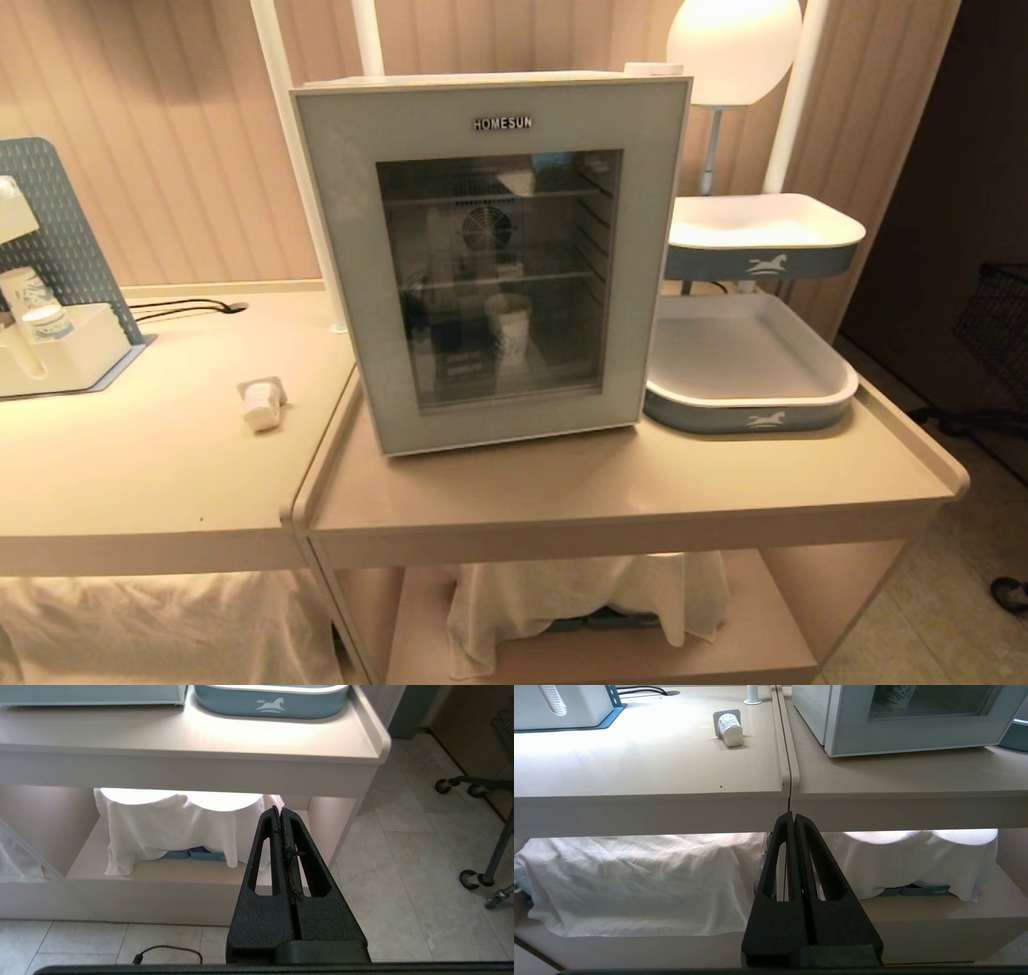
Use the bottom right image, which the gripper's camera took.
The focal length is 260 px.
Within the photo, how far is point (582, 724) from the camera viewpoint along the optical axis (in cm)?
64.8

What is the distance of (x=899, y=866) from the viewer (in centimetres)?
77.1

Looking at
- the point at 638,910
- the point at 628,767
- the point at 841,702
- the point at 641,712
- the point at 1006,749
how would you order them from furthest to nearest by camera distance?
the point at 638,910
the point at 641,712
the point at 1006,749
the point at 628,767
the point at 841,702

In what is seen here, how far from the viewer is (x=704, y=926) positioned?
0.801 m

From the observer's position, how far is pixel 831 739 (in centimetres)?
50.1

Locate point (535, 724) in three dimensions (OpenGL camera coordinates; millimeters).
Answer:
(-574, 267, -640)

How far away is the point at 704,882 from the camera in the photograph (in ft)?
2.513

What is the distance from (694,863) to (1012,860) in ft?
3.565

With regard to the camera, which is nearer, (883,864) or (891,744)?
(891,744)

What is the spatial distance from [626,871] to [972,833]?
99.9 centimetres

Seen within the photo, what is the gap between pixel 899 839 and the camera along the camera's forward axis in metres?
0.733

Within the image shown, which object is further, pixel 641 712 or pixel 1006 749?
pixel 641 712

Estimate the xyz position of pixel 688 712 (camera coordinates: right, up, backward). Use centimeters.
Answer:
(-23.1, 34.3, -73.9)

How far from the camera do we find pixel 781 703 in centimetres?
74.2

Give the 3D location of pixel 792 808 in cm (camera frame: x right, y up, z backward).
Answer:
(3.8, 4.7, -47.4)

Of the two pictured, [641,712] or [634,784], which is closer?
[634,784]

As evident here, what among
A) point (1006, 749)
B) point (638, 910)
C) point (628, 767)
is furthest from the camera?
point (638, 910)

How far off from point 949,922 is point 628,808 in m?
0.964

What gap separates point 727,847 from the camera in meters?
0.736

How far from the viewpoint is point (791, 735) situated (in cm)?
57.1

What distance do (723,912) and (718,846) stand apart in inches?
8.04

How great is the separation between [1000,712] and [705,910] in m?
0.846

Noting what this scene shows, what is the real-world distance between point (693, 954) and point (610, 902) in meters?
0.327
